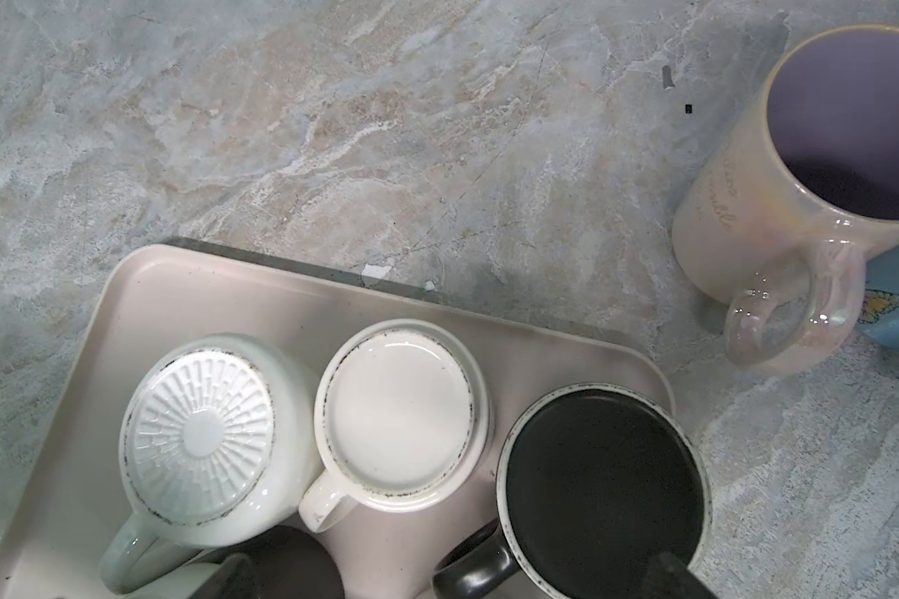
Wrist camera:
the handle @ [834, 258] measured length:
7 cm
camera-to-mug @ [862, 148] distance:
24 cm
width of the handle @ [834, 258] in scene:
5 cm
